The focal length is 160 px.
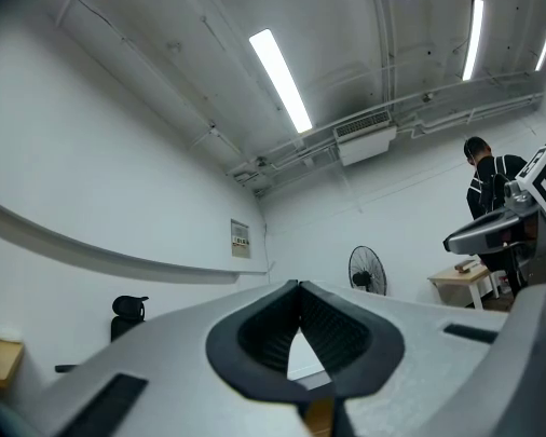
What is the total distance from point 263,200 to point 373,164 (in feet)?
7.52

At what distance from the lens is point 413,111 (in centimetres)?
179.7

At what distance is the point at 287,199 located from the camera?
314.1cm

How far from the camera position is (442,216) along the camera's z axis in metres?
1.76

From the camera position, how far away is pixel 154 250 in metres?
1.32

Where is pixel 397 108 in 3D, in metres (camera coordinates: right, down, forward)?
(2.145, -1.933, 1.964)

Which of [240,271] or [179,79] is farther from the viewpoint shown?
[240,271]

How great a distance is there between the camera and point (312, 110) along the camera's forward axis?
2.09m

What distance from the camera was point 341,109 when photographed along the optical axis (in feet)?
6.80

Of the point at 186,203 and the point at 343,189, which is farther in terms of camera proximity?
the point at 343,189

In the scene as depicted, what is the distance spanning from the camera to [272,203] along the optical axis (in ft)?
10.71

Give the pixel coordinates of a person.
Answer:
[490, 173]

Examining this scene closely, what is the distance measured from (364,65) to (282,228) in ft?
9.58

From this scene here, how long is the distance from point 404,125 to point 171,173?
3376 millimetres

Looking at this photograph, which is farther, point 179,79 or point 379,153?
point 379,153

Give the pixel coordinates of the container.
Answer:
(304, 358)

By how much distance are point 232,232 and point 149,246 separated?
1.20m

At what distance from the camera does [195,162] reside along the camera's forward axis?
206.2 centimetres

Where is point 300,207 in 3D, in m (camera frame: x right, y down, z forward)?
(0.503, -0.197, 2.959)
